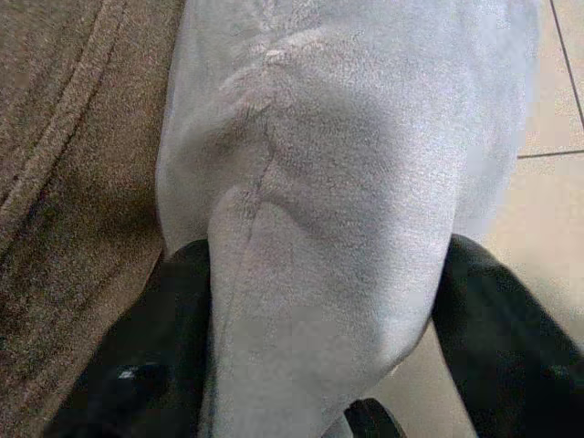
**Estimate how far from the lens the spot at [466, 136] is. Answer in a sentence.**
I'd say 0.085 m.

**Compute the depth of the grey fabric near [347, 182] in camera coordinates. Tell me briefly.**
Roughly 0.066 m from the viewpoint.

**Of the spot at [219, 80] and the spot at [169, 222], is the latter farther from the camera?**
Yes

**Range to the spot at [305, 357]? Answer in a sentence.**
The spot at [305, 357] sits about 0.067 m away.

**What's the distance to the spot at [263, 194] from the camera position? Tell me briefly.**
About 0.071 m.

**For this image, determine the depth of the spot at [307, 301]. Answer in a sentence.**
It's about 0.067 m away.

